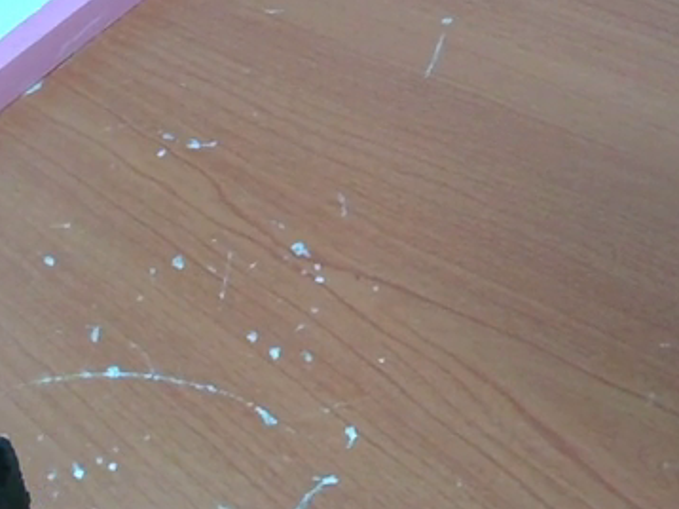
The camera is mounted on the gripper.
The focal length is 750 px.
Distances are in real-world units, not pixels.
From the point at (399, 268) to the point at (186, 460) it is 11 cm.
The picture puts the point at (461, 473) at a depth of 25 cm.
The point at (55, 194) is at a depth of 36 cm.
The vector from the point at (619, 236) to the point at (649, 342) has a length of 4 cm.
